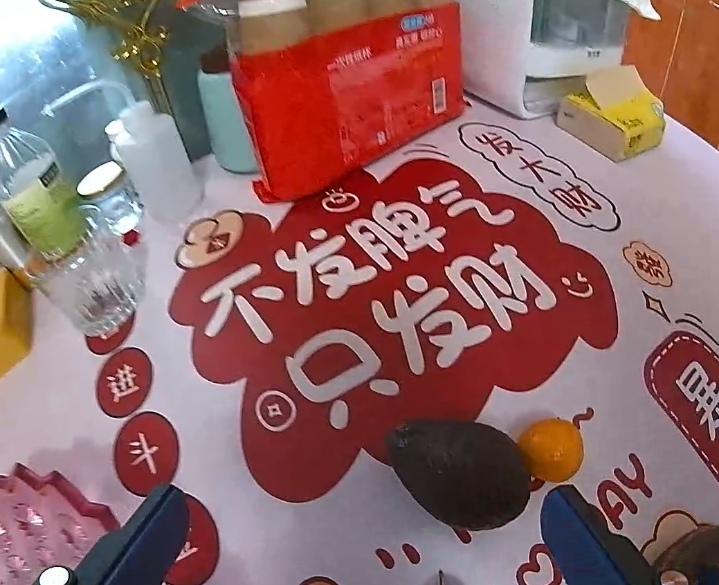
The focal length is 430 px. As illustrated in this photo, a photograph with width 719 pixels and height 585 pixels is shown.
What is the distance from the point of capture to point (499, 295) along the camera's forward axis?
0.315m

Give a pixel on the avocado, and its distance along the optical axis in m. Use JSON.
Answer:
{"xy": [457, 475], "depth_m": 0.187}

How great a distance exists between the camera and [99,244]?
30.4 cm

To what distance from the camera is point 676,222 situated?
0.370 meters

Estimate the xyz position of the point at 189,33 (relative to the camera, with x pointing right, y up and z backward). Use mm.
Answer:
(-190, 308, -398)

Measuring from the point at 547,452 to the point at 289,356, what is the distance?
0.181 meters

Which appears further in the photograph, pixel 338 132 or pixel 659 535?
pixel 338 132

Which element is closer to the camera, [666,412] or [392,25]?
[666,412]

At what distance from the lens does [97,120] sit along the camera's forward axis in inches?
15.77

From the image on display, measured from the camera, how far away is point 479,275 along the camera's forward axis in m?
0.328

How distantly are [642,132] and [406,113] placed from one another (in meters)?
0.295

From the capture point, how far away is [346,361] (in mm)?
287

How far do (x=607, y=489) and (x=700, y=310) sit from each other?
20.7 centimetres

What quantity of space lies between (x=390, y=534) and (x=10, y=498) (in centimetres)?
24.3

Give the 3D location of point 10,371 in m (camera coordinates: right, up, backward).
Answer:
(-0.345, -0.058, -0.310)

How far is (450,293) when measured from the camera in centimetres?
31.9

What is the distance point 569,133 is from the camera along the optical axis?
0.476 meters

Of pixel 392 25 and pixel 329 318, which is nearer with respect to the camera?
pixel 329 318
